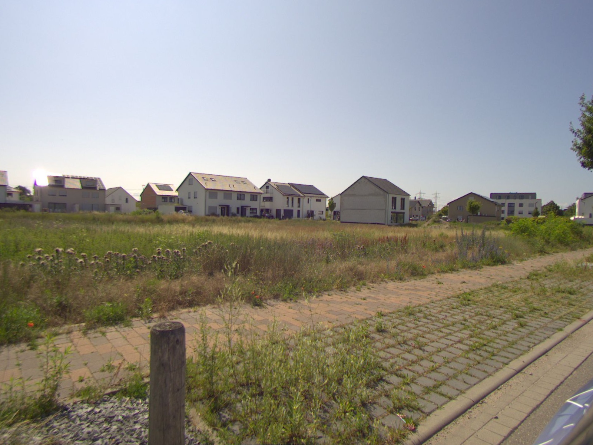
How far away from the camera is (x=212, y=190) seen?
74.0m

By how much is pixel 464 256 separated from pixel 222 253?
23.5 feet

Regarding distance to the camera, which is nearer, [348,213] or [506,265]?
[506,265]

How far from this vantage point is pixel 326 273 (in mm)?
7652

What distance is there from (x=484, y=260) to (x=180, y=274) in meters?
9.15

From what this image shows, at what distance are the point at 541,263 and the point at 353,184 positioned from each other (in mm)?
66483

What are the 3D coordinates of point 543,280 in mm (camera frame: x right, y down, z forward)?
(5903, 1322, 9055)

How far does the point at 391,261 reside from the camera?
1001 cm

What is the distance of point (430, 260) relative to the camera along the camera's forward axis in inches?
401

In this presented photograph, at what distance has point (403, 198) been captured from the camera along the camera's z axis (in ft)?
251

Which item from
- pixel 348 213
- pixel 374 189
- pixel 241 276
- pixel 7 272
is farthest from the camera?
pixel 348 213

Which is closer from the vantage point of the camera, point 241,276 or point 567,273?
point 241,276

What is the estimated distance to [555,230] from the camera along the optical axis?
2035cm

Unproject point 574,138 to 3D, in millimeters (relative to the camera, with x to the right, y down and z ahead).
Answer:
(9427, -2734, 12831)

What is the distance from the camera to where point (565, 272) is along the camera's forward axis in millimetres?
10440

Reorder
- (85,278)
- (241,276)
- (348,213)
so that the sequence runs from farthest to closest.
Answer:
(348,213) > (241,276) > (85,278)

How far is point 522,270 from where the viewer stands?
10326mm

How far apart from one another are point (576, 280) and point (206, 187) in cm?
6820

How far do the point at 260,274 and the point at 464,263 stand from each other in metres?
6.56

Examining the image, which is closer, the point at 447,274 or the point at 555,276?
the point at 447,274

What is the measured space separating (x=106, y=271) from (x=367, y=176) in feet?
240

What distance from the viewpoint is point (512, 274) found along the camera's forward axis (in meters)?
9.58

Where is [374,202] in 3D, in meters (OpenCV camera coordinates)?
(15.49, -3.89, 74.10)
